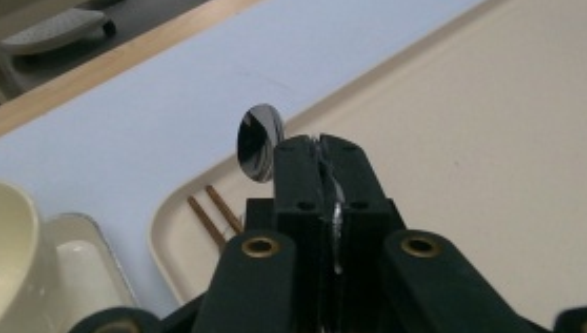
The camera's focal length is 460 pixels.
I'd like the distance from the camera to the surface at <249, 55>.
Options: 37.9 centimetres | 3.7 centimetres | 17.5 centimetres | 8.0 centimetres
-> 37.9 centimetres
Less than 20 centimetres between the lens and the surface at <70, 157>?
Options: No | Yes
-> No
distance camera the surface at <312, 243>
Options: 12.6 centimetres | 8.0 centimetres | 5.1 centimetres
-> 8.0 centimetres
Given 27 centimetres, is the surface at <89, 140> nearer the camera than that?
Options: Yes | No
-> No
Looking at this photo, would you say the surface at <274, 11> is nearer to the camera than the surface at <428, 199>?
Options: Yes | No
-> No
